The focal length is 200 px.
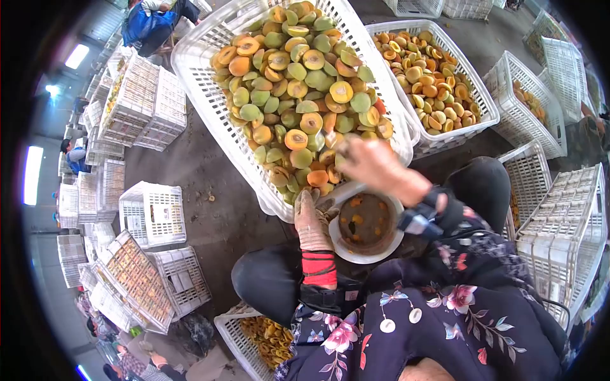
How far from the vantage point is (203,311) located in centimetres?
92.8

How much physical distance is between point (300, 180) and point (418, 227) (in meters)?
0.30

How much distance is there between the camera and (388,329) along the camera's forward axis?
0.660ft

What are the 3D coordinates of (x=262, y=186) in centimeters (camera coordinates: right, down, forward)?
(-13.8, -2.3, 42.4)

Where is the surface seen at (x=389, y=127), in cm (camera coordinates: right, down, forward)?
(15.2, -15.8, 40.9)

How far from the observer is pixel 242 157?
15.71 inches

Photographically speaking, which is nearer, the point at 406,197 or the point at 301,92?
the point at 406,197

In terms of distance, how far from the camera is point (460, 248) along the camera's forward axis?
0.798 ft

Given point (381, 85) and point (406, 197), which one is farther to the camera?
point (381, 85)

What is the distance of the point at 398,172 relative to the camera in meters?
0.30

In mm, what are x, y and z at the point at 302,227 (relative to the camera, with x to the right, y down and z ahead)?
(-39, 58, 367)

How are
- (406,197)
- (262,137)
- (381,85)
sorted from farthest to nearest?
(262,137) → (381,85) → (406,197)

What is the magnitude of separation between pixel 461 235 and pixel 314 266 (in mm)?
262

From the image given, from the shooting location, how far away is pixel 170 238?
2.624 feet

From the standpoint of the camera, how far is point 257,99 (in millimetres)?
362

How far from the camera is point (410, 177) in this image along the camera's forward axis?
294 mm

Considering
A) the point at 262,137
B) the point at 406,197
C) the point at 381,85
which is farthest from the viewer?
the point at 262,137

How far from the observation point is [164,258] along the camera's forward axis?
0.72m

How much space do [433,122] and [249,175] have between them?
54.3 cm

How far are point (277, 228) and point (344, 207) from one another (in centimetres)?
31.3

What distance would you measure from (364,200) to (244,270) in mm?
534

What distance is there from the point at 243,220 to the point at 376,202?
0.61 meters

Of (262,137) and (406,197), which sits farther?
(262,137)
